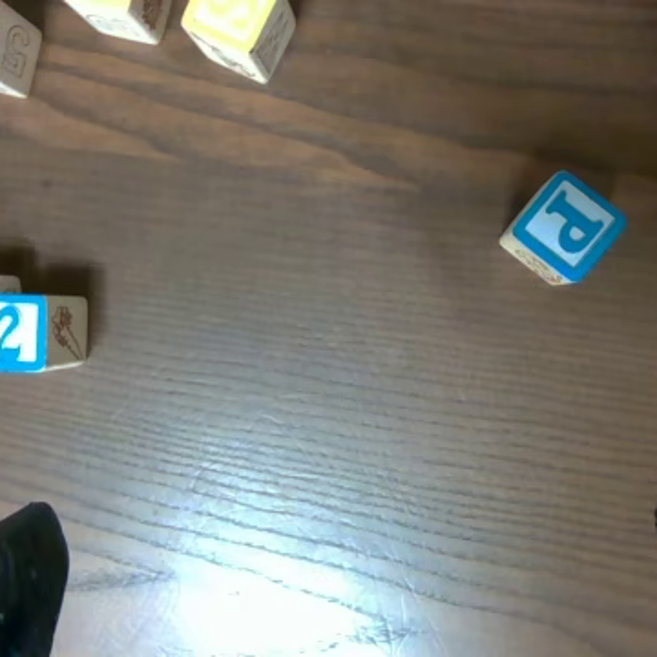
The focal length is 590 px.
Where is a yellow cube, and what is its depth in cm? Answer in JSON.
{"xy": [239, 30], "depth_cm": 21.8}
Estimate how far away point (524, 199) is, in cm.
23.9
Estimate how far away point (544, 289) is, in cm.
23.9
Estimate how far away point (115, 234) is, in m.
0.256
